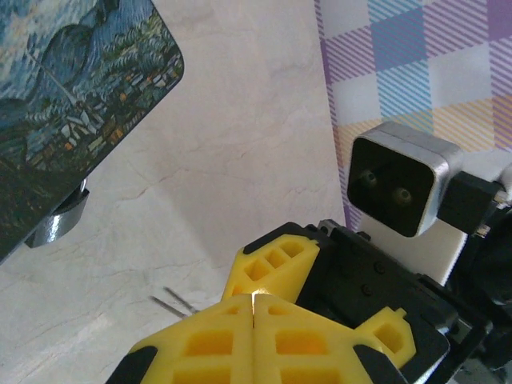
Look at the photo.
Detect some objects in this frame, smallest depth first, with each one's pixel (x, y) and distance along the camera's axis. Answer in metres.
1. painted mouse pad: [77, 77]; 0.128 m
2. thin metal tweezers: [191, 310]; 0.274 m
3. checkered cloth: [442, 69]; 0.542 m

